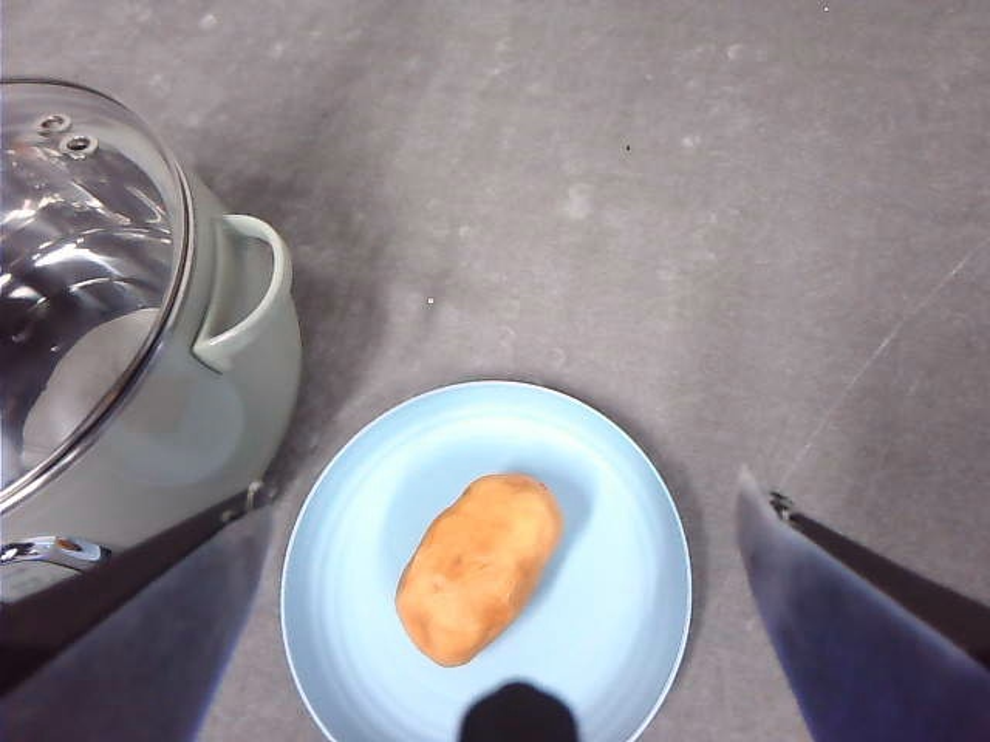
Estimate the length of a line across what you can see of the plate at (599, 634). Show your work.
Real span ~ 19.9 cm
Edges: (285, 561), (689, 561)
Span in the image = 689 - 285 = 404 px
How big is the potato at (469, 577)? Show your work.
Real span ~ 9.2 cm
Edges: (426, 654), (528, 476)
Span in the image = sqrt((528 - 426)**2 + (654 - 476)**2) = 205 px
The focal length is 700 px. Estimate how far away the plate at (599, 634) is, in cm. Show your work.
Depth = focal length * real span / span in the image = 700 * 19.9 / 404 = 34.5 cm
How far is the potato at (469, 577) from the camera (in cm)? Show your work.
Depth = focal length * real span / span in the image = 700 * 9.2 / 205 = 31.4 cm
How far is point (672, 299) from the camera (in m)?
0.415
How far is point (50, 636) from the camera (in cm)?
7.7
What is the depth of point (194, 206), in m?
0.320
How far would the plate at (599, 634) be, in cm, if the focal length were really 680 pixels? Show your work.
Depth = focal length * real span / span in the image = 680 * 19.9 / 404 = 33.5 cm
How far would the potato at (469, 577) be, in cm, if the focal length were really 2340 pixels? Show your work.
Depth = focal length * real span / span in the image = 2340 * 9.2 / 205 = 105.0 cm
